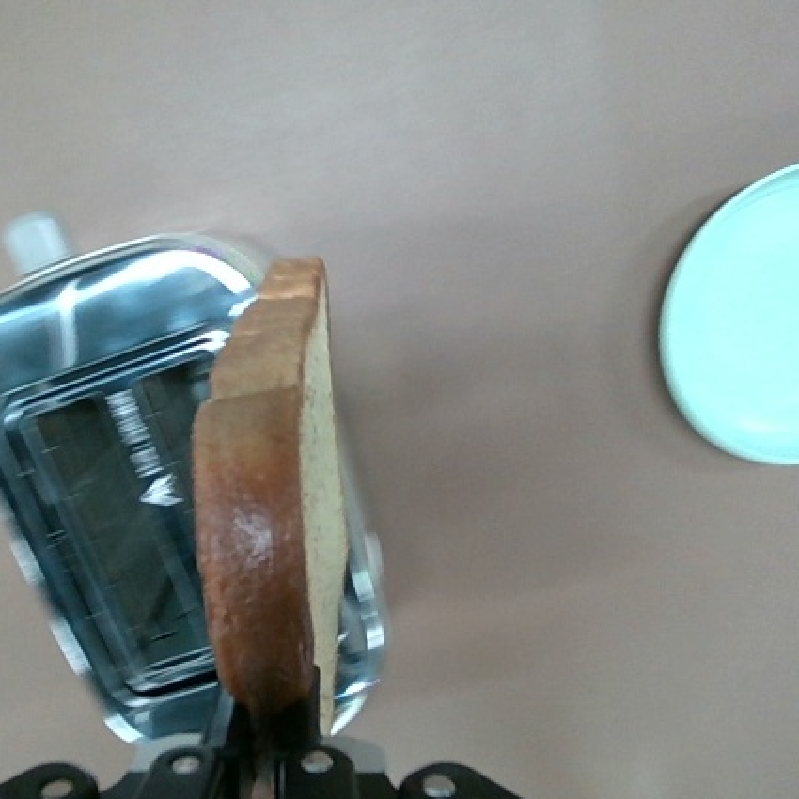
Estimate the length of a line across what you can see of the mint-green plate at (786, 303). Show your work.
Physical size ≈ 19.5 cm
Edge pixels: (784, 170), (784, 463)
Size in the image = 463 − 170 = 293 px
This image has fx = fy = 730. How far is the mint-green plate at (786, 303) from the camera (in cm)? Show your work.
Distance = focal length × physical size ÷ size in the image = 730 × 19.5 ÷ 293 = 48.6 cm
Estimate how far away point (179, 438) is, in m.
0.341
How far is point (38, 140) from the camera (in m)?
0.466
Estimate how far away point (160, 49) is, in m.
0.453
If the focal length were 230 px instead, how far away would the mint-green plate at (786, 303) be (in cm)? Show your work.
Distance = focal length × physical size ÷ size in the image = 230 × 19.5 ÷ 293 = 15.3 cm
